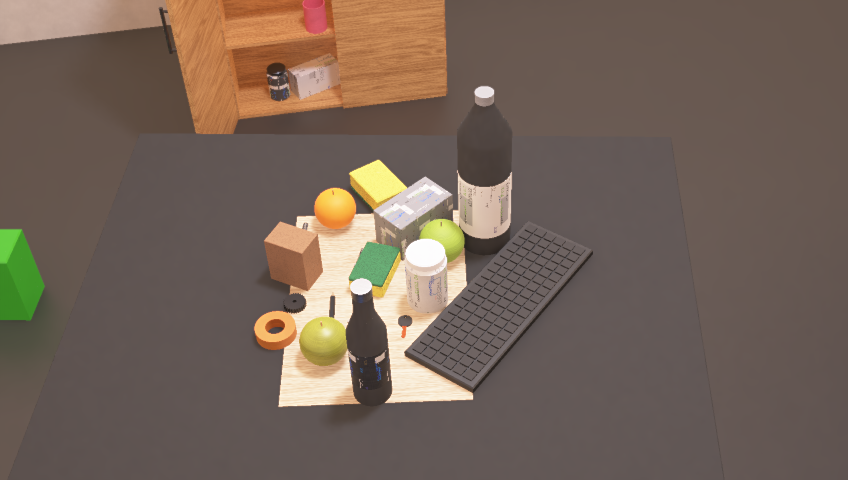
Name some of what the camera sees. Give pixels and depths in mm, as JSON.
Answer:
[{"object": "sponge", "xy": [376, 266], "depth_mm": 1845}, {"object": "bottle", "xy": [484, 175], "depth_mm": 1773}]

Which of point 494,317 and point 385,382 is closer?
point 385,382

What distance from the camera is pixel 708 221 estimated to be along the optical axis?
3281 mm

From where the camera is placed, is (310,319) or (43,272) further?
(43,272)

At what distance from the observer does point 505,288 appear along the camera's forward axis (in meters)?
1.822

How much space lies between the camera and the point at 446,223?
1.858m

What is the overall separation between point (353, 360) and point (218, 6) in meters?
2.076

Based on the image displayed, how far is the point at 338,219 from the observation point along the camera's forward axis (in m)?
1.919

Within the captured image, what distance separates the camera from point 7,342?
3.049 meters

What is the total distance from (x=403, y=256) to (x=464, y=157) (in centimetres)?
22.4

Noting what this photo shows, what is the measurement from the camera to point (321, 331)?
1.696 metres

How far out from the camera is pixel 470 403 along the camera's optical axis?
1.676 m

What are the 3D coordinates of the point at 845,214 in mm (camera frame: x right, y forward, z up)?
(1240, 3280, 75)

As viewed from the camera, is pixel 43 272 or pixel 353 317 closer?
pixel 353 317

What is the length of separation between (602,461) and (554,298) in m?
0.318

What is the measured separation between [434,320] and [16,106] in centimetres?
255.0

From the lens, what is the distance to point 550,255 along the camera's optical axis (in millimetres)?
1868

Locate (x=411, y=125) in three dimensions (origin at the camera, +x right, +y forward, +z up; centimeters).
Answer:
(-4.1, 366.0, 37.6)
